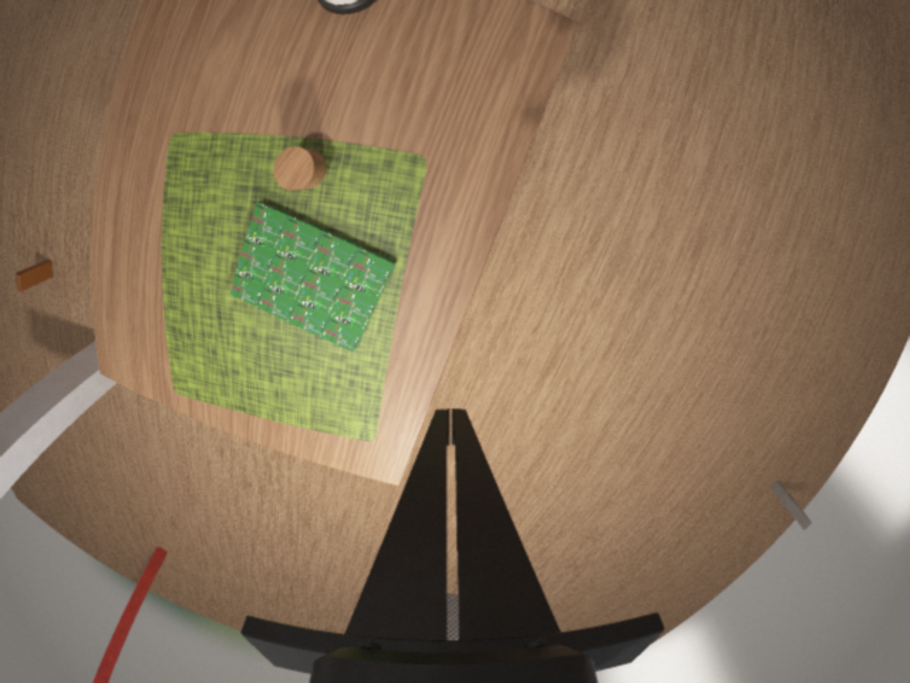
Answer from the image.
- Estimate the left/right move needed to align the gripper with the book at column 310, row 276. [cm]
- Left 18.1 centimeters.
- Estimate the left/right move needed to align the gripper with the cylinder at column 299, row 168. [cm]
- Left 17.0 centimeters.
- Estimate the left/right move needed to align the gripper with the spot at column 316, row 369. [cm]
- Left 19.9 centimeters.
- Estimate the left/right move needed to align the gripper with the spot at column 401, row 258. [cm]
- Left 6.2 centimeters.
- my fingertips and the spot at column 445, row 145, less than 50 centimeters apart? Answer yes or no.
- Yes.
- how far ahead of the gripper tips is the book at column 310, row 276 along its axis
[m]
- Approx. 0.311 meters.
